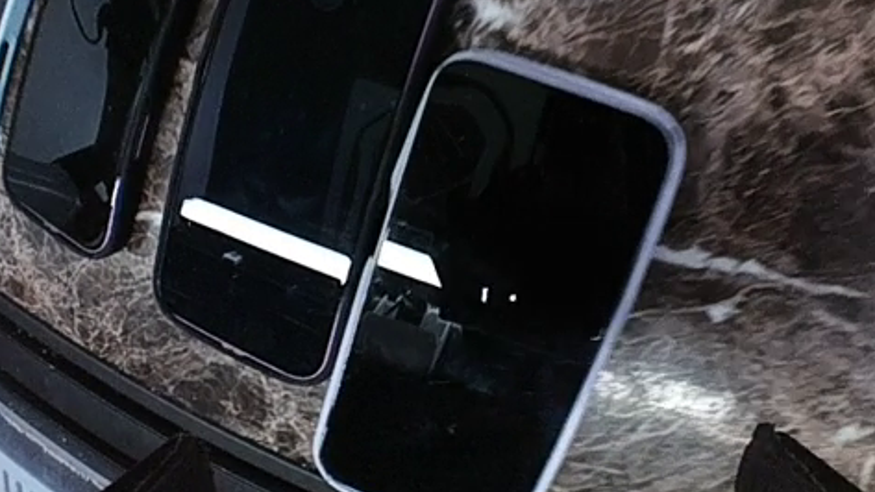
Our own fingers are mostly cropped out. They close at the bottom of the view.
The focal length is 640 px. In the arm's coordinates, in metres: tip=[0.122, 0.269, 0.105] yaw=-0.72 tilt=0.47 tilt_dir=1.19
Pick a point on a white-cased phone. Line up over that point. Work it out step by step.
White-cased phone: at (504, 287)
Where the gripper would land: (529, 339)
Gap right in the image ≈ -0.007 m
Gap up in the image ≈ 0.015 m
Image right, in the arm's axes = (cos(yaw), sin(yaw)) = (cos(-0.72), sin(-0.72)) = (0.752, -0.659)
Image up, in the arm's axes = (-sin(yaw), cos(yaw)) = (0.659, 0.752)
Move = gap right × image right + gap up × image up = -0.007 × (0.752, -0.659) + 0.015 × (0.659, 0.752) = (0.005, 0.016) m
Goal = tip + move = (0.122, 0.269) + (0.005, 0.016) = (0.127, 0.285) m
Length of the move = √(0.005² + 0.016²) = 0.017 m
Lined up before the move (within 0.02 m)? 0.017 < 0.02, so yes
